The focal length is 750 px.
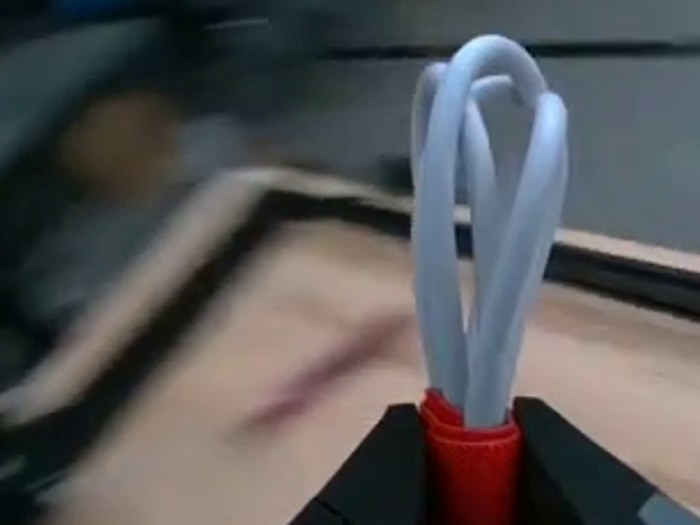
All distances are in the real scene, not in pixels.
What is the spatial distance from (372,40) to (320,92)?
0.351 metres

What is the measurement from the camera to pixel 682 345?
399 millimetres

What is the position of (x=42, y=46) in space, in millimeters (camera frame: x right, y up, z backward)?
(-507, 355, -1279)

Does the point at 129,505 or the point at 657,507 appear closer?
the point at 657,507

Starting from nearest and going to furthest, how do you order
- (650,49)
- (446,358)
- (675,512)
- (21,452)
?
(675,512) < (446,358) < (21,452) < (650,49)

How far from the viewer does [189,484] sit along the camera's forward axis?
0.546 m

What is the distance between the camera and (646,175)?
1836mm

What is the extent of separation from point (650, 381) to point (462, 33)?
269.4cm

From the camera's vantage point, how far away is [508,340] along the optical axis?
9.3 cm

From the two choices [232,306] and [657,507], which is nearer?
[657,507]

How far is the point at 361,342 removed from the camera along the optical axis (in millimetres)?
550

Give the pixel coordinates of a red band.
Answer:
(473,480)

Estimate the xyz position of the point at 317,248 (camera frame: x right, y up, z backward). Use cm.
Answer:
(-2.7, 1.1, -66.9)

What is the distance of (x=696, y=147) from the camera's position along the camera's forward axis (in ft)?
5.954

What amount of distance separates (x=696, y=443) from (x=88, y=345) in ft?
1.944

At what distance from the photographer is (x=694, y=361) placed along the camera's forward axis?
38.8cm

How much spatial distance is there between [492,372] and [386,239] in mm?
530

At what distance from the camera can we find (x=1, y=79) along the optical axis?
4.207 feet
